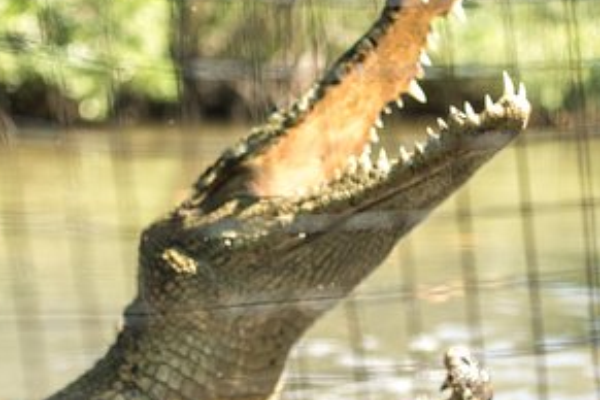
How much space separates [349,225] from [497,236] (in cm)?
625

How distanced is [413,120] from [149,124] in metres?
3.09

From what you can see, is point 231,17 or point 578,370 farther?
point 231,17

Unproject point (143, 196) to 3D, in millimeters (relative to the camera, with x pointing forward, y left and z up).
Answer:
(12070, 1229, 24)

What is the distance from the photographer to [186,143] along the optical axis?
391cm

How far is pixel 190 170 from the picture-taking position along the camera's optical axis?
12018 mm

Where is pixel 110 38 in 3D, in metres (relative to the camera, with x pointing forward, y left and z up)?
(3.60, 0.44, 0.38)

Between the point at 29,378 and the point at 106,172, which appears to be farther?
the point at 106,172

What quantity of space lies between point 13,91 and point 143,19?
1423 millimetres

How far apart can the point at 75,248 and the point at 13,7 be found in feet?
13.0

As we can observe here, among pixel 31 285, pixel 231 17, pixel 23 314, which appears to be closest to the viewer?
pixel 23 314

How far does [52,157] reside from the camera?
13312 millimetres

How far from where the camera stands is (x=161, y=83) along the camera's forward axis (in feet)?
35.4

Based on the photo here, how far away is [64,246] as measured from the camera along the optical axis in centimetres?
942

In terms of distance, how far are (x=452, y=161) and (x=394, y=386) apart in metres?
2.80

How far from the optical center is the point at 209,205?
4205 mm

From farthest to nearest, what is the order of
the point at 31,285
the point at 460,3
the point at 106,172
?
1. the point at 106,172
2. the point at 31,285
3. the point at 460,3

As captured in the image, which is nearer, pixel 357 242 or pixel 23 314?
pixel 357 242

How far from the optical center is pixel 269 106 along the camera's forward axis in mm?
4436

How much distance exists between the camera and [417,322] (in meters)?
7.14

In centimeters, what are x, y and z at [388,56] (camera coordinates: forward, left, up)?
(412, -23, 38)

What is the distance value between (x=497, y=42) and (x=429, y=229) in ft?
25.7

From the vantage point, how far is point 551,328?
719cm
